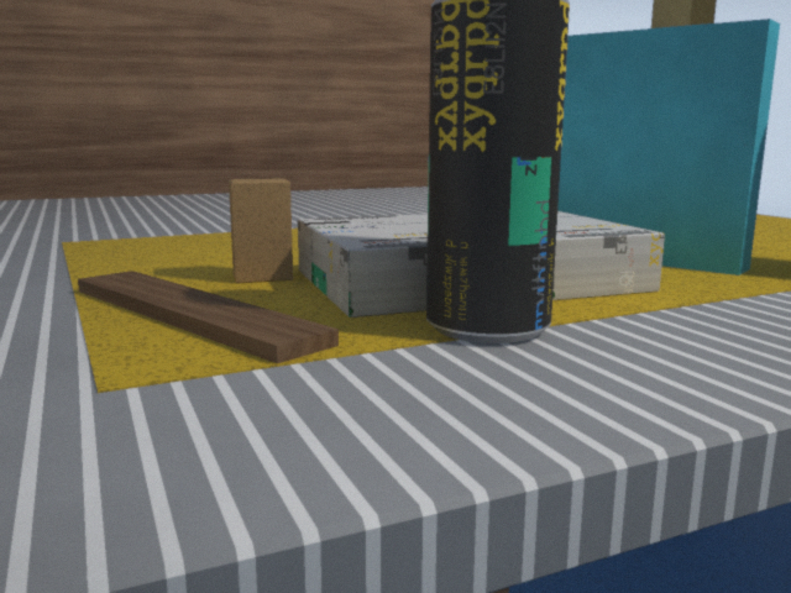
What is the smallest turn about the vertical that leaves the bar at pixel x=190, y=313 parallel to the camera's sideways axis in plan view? 43 degrees.
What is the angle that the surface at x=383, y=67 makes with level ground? 90 degrees.
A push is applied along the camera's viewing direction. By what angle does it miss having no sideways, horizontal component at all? 77 degrees.
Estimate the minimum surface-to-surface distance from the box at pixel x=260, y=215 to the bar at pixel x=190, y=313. 3.8cm.
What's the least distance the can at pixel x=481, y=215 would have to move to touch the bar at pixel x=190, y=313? 4.1cm.
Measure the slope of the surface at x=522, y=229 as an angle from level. 90 degrees.
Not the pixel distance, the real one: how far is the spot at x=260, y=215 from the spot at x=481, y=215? 15.7cm.
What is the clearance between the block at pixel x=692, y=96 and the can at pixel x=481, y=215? 16.4cm.
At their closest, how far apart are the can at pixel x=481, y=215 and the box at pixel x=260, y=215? 10.9cm.
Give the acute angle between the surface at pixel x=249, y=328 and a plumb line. 90 degrees.
